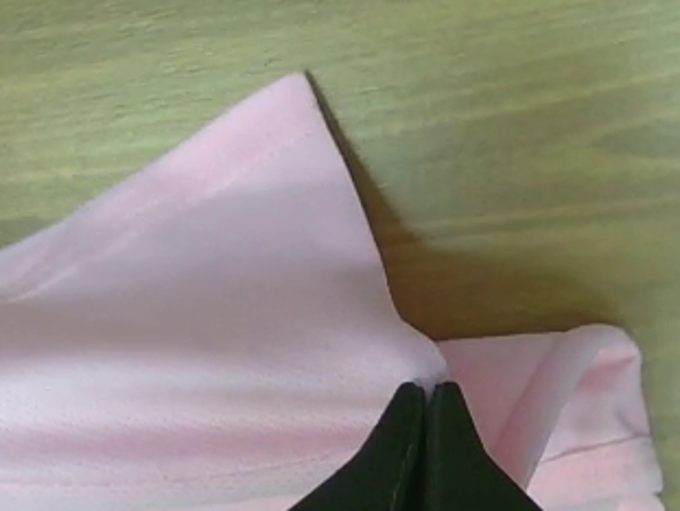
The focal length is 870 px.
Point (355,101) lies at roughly 22.2 cm from the camera.
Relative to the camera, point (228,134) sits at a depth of 23.1 cm.
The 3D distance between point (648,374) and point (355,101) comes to 10.2 cm.
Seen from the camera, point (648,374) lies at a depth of 21.2 cm.
